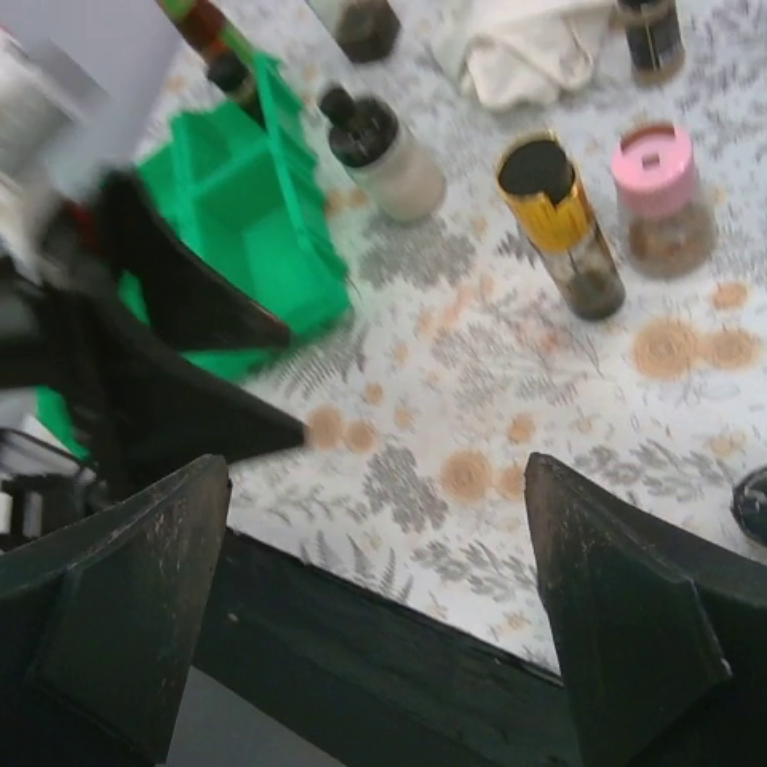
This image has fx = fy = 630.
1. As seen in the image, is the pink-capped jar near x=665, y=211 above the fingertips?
yes
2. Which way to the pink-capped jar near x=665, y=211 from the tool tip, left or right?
right
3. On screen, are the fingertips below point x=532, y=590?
no
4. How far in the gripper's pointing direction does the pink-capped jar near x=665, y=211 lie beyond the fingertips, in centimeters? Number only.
25.4
